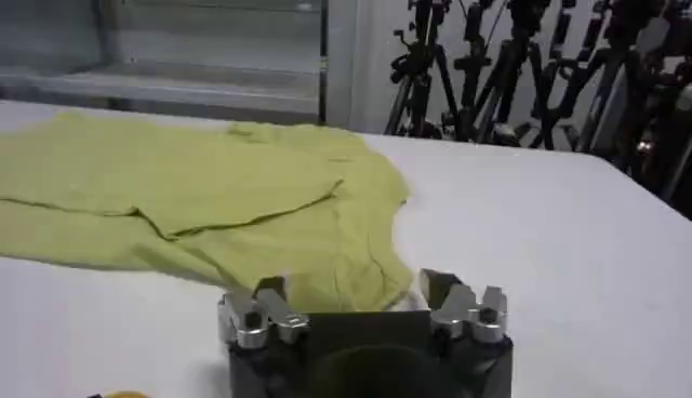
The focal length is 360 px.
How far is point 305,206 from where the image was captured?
0.34 meters

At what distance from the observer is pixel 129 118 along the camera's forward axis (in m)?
0.55

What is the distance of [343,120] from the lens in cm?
130.9

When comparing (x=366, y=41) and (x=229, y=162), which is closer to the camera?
(x=229, y=162)

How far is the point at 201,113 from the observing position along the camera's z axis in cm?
139.1

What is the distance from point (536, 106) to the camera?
1.11 m

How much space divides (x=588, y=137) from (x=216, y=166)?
3.263 feet

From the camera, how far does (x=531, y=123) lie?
115.7cm

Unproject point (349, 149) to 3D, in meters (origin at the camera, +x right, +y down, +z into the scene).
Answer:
(-0.001, -0.074, 0.472)

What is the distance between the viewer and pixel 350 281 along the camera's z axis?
24.0cm

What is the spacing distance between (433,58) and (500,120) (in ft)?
1.11

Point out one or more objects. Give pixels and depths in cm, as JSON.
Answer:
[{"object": "shirt", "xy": [196, 195], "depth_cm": 34.4}]

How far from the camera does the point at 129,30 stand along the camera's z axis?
1329 mm

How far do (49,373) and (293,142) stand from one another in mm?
364

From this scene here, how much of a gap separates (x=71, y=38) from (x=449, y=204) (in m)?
1.47

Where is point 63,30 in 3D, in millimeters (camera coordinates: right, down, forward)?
(-958, -583, 1183)

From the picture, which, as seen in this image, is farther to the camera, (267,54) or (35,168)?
(267,54)

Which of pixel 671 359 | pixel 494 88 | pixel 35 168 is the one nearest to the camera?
pixel 671 359
